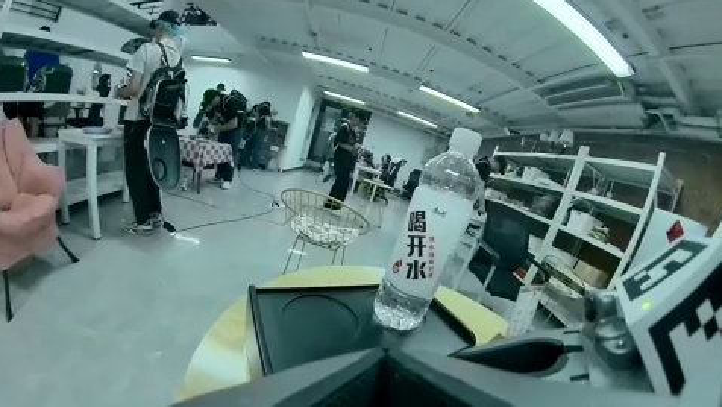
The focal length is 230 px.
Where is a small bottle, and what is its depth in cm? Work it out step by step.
Pixel: (451, 186)
Edge pixels: (405, 219), (459, 240)
Size in the image = √((459 - 405)² + (240 - 219)²) = 58 px
Physical size ≈ 5.7 cm
Distance = focal length × physical size / size in the image = 230 × 5.7 / 58 = 22.6 cm
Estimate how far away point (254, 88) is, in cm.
425.7
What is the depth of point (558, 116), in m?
3.032
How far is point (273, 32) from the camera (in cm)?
326.2
